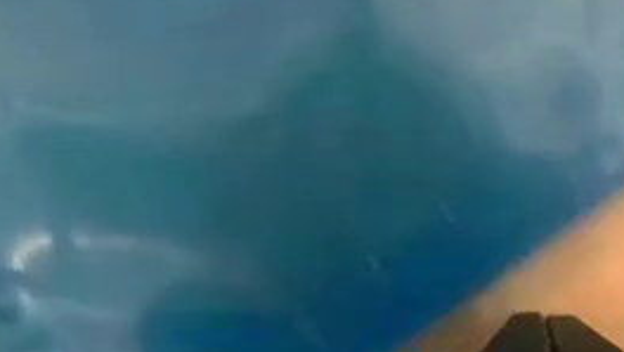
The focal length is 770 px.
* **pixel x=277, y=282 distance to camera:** 11.8 centimeters
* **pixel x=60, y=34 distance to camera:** 12.7 centimeters
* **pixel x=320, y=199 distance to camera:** 11.8 centimeters
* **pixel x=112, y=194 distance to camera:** 12.3 centimeters
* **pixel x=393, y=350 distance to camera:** 11.3 centimeters
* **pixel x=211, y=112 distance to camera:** 12.2 centimeters
